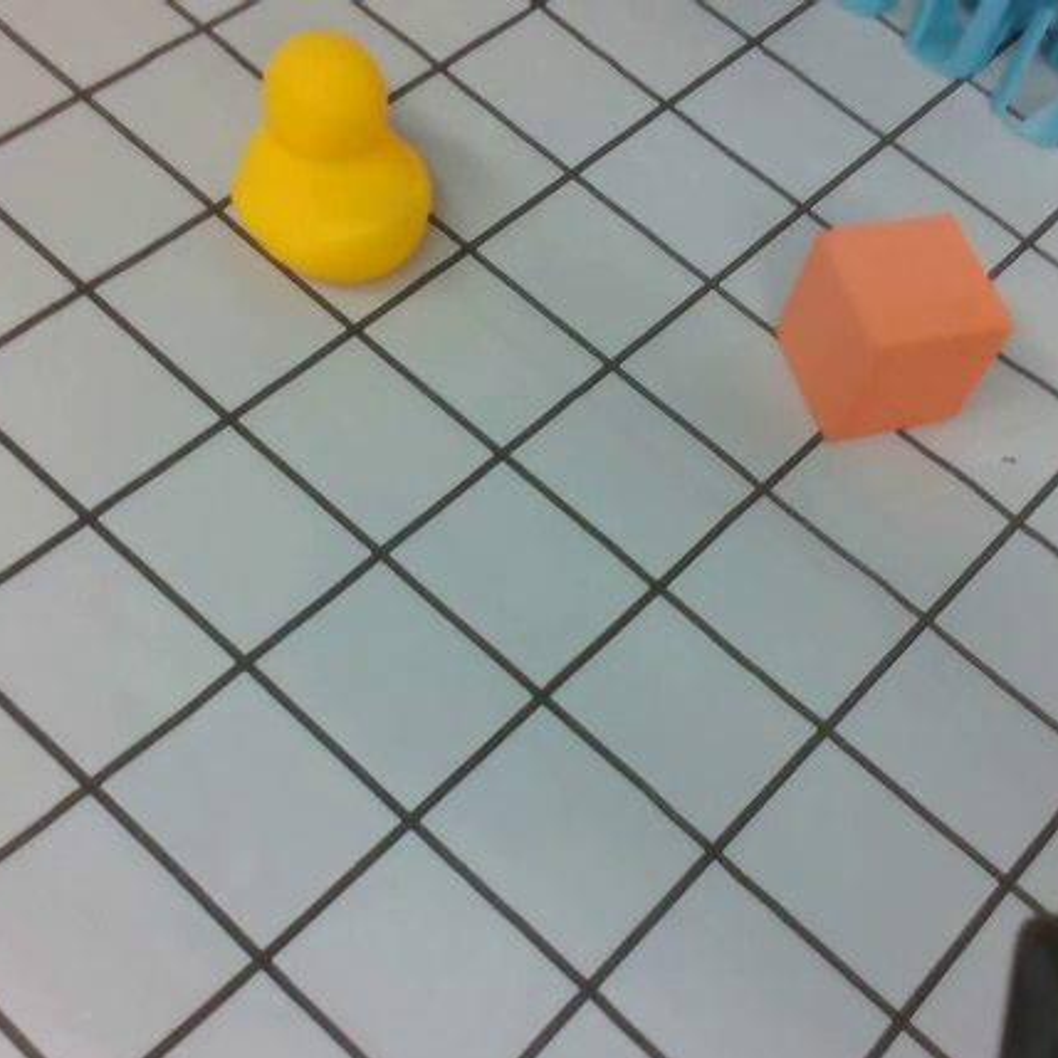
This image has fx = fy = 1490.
Identify the one closer to the camera: the orange cube or the rack.
the orange cube
Can I get the width of the orange cube?
approximately 5.4 cm
